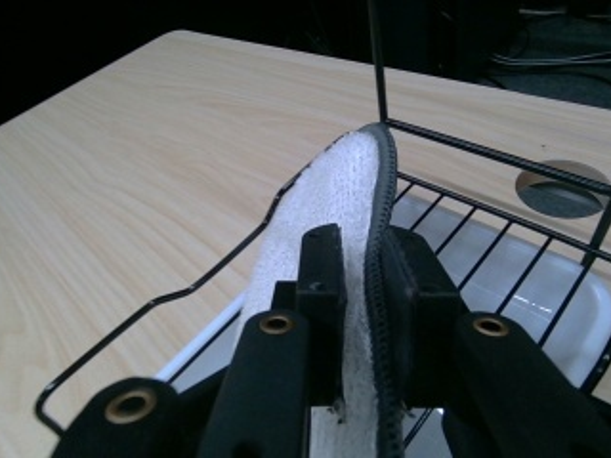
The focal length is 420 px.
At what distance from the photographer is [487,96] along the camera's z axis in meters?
0.299

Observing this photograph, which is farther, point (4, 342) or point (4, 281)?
point (4, 281)

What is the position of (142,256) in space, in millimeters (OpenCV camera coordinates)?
(-106, 18, 274)

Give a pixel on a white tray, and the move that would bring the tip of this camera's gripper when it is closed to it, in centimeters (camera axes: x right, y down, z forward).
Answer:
[571,331], offset (9.0, 3.1, 4.4)

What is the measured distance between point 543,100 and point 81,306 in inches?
13.11

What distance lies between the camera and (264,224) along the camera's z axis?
0.266 m

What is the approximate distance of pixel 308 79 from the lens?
1.246ft

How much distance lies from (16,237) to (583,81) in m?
1.395

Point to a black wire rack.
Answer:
[497, 212]

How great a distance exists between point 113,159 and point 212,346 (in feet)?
0.760

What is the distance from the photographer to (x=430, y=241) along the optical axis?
0.203 m

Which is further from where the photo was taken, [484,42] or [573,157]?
[484,42]

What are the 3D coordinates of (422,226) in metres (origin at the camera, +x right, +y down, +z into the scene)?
(0.060, -0.001, 0.210)

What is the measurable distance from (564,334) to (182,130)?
327 millimetres

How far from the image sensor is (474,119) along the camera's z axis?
284 millimetres

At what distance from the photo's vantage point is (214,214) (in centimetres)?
28.4

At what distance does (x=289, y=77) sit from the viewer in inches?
15.47

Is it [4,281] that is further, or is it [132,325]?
[4,281]

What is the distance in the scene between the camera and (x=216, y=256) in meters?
0.257
